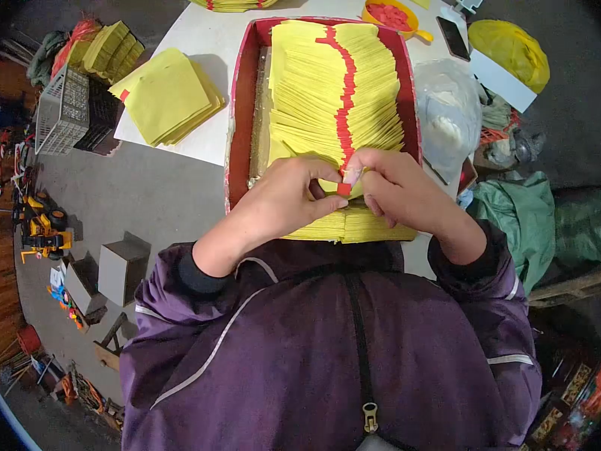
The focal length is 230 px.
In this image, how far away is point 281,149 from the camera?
0.29 meters

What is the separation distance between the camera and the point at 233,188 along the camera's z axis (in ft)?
1.06

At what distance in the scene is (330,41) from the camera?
270 millimetres

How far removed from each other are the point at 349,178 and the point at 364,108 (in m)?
0.11

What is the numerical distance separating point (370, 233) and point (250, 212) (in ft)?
0.52

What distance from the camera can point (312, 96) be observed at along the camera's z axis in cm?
27.2

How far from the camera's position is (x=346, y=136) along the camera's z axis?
278mm

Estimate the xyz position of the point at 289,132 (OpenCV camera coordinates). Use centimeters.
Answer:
(-1.5, -11.8, 27.7)

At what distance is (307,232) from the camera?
27.4cm

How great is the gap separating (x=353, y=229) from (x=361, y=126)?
0.446ft

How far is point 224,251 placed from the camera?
212 millimetres

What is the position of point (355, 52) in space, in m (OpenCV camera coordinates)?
(0.082, -0.261, 0.270)

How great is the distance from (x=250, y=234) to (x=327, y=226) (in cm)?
10.5

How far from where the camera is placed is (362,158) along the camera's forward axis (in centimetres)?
23.3

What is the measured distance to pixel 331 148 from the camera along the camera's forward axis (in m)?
0.28

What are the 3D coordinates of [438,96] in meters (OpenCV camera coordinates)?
(0.317, -0.297, 0.397)
